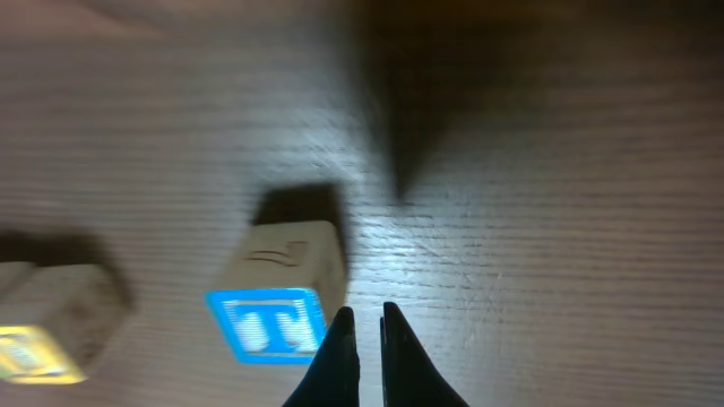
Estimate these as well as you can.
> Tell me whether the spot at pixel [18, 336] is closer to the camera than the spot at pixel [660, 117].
no
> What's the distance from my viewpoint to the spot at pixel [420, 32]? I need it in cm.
8.5 centimetres
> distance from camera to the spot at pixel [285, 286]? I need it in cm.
9.3 centimetres
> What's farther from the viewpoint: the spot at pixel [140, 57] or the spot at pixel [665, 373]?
the spot at pixel [665, 373]
